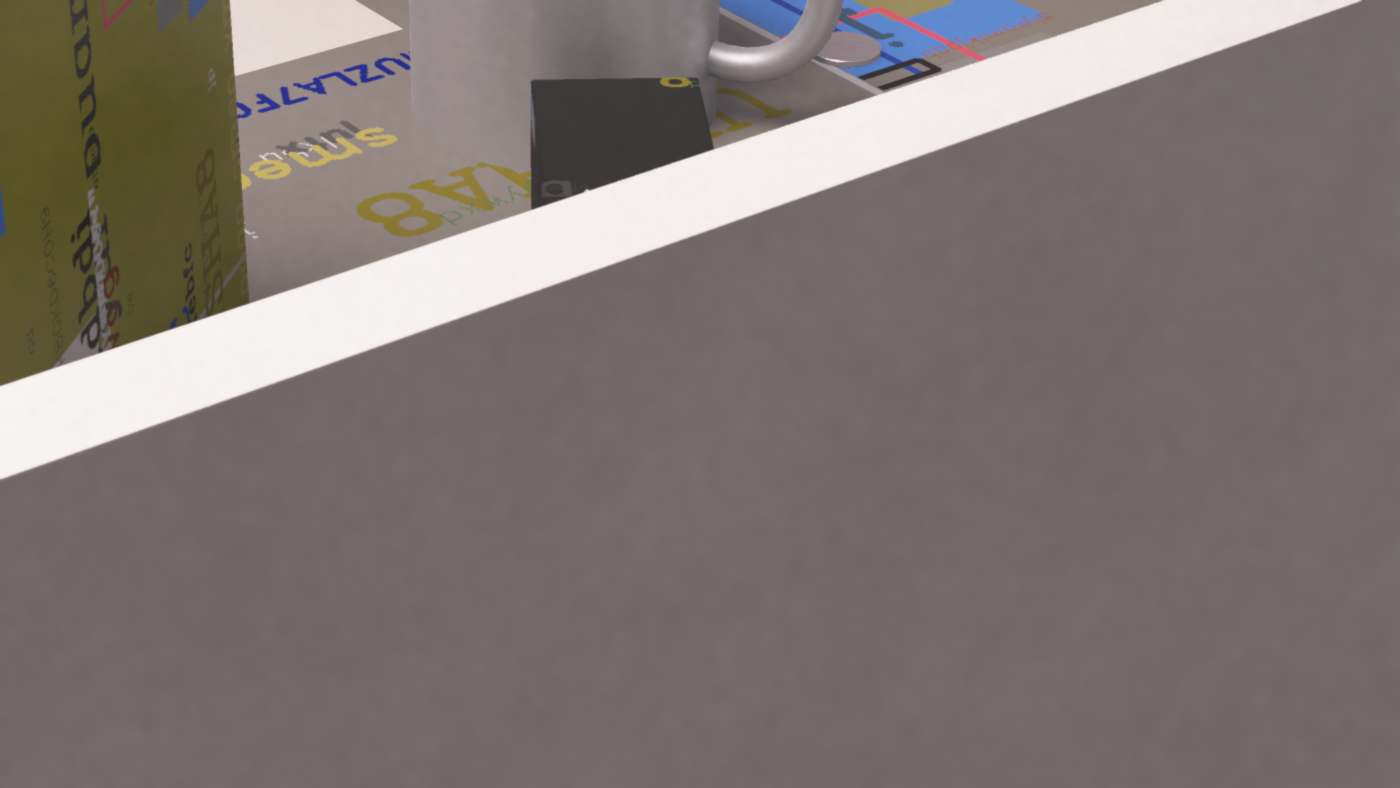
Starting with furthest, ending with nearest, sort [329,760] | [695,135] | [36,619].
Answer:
[695,135]
[329,760]
[36,619]

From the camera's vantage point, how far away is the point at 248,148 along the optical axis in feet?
2.562

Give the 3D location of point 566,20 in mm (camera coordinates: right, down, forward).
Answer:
(-36, -101, 750)

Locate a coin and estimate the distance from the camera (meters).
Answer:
[849, 50], 0.845 meters

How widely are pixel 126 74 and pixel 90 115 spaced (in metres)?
0.019

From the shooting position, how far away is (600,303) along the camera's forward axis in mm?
399

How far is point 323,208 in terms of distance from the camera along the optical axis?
0.751 m

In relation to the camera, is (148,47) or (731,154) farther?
(148,47)

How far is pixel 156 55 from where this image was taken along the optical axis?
1.892 ft

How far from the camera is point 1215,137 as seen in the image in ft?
1.563

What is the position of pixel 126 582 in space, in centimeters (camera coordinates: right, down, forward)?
(-7.5, 2.5, 36.5)

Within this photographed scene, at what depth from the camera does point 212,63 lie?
2.006 feet

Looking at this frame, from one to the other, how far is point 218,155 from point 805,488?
0.227m

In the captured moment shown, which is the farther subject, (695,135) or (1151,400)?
(695,135)

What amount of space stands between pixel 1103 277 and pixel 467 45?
1.070 feet

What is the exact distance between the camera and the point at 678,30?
0.766 m

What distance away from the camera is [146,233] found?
22.98 inches

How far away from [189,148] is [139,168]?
0.030 metres
